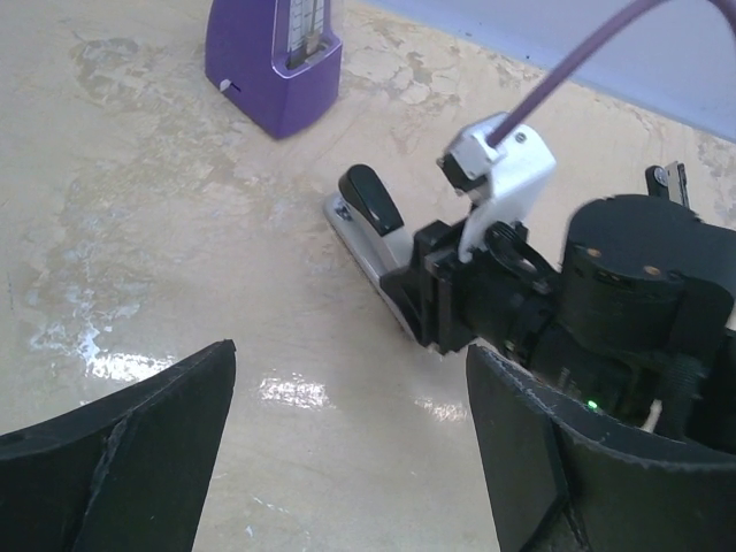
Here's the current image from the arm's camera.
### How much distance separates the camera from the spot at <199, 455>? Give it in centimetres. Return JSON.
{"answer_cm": 11.6}

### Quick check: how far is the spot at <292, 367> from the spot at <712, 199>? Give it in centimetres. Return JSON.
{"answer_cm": 63.5}

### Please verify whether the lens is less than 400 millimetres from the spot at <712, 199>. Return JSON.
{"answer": false}

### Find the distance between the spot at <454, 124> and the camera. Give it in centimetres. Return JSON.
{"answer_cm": 51.0}

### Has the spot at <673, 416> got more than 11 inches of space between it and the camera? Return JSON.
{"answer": false}

